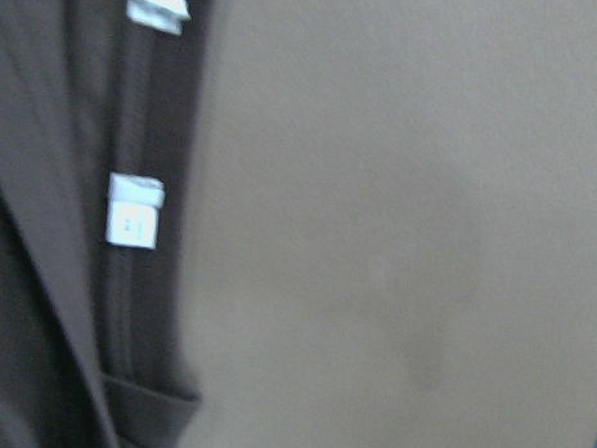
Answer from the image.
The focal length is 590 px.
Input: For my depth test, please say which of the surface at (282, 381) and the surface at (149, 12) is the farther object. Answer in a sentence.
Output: The surface at (282, 381) is more distant.
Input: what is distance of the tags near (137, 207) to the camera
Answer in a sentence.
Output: The tags near (137, 207) sit about 17 centimetres away.
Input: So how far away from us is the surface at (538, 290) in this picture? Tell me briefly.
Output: Close to 20 centimetres.
